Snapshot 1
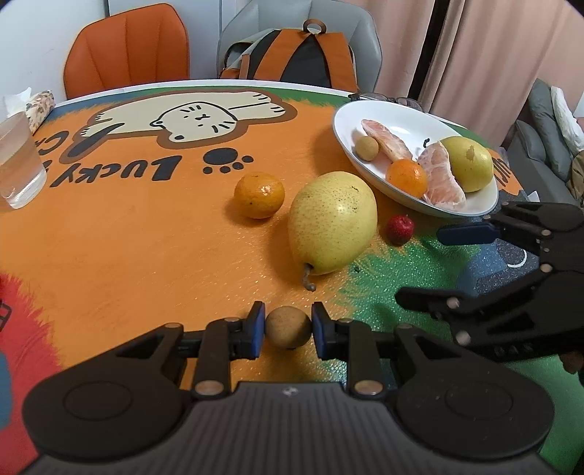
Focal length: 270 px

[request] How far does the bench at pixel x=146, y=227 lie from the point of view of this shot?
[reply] 21.1 centimetres.
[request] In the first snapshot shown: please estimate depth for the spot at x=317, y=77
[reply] 56.7 centimetres.
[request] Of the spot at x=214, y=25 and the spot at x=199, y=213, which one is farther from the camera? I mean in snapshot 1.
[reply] The spot at x=214, y=25.
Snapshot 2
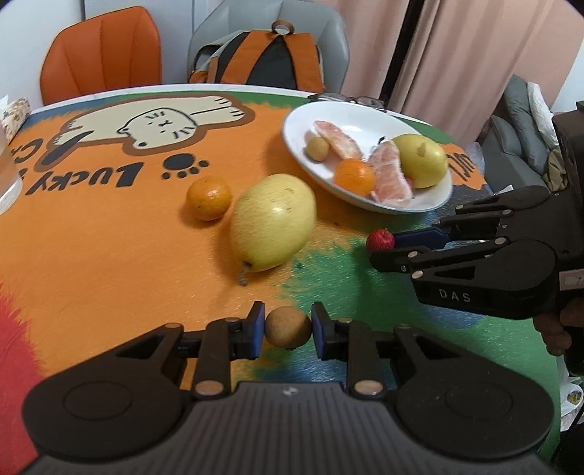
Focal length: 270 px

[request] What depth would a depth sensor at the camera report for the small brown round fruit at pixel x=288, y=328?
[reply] 13.8 centimetres.
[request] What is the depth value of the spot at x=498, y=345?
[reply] 19.8 centimetres.
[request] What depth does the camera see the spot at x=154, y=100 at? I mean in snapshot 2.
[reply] 36.4 centimetres.
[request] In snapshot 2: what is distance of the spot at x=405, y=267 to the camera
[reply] 17.4 centimetres.
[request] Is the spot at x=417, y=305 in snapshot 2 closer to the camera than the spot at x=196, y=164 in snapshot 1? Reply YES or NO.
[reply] YES.
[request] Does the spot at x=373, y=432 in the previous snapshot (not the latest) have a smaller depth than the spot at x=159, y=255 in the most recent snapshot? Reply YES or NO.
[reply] YES.
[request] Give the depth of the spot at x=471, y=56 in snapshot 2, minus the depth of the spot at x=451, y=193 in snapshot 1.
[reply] 84.6 centimetres.
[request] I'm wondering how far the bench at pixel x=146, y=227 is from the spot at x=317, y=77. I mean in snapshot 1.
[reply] 55.8 centimetres.
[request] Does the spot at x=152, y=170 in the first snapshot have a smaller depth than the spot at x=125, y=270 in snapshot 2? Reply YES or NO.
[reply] NO.
